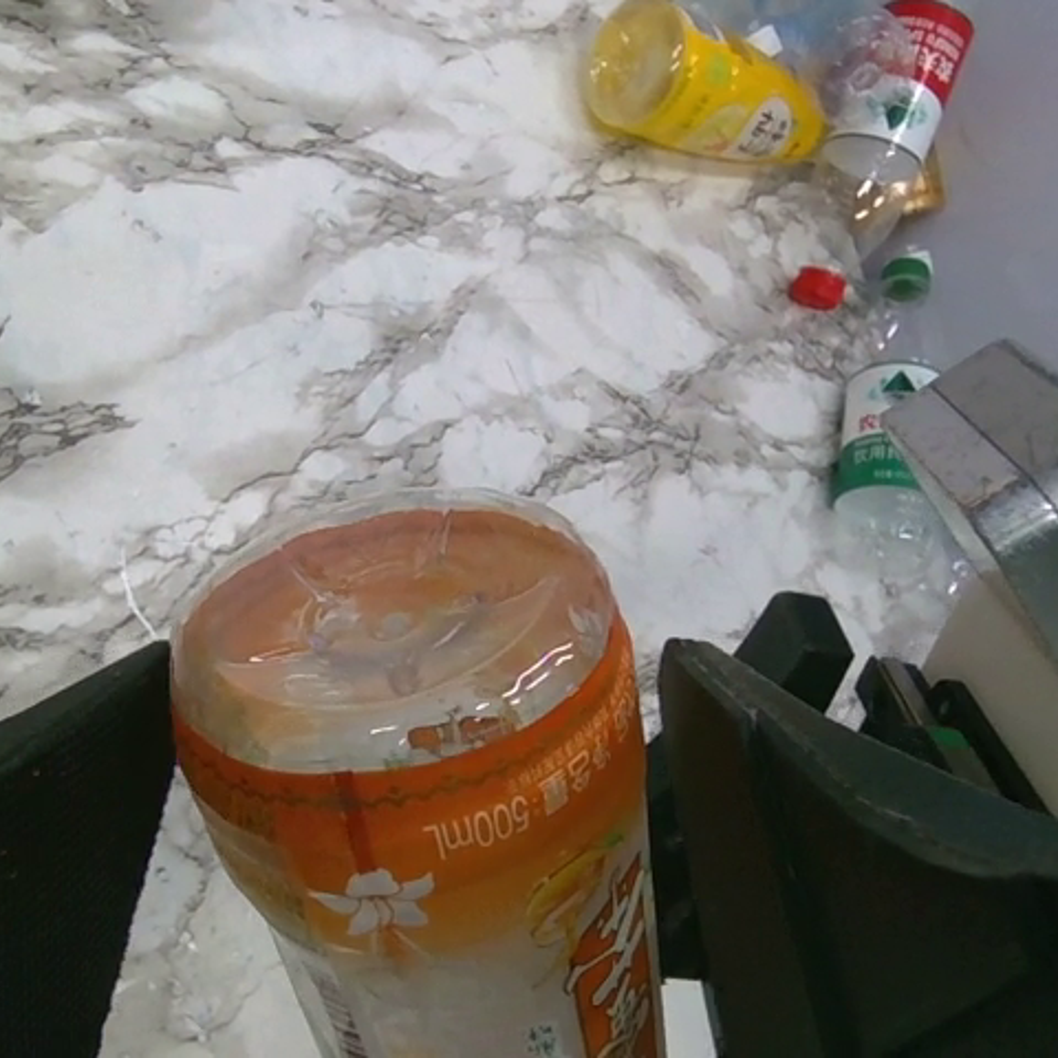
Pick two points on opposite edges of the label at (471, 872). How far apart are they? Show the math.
Real span ≈ 5.5 cm
Edge pixels: (265, 914), (647, 838)
Span in the image = √((647 - 265)² + (914 - 838)²) = 389 px
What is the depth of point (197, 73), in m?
0.419
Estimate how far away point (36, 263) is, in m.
0.364
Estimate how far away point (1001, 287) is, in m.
0.668
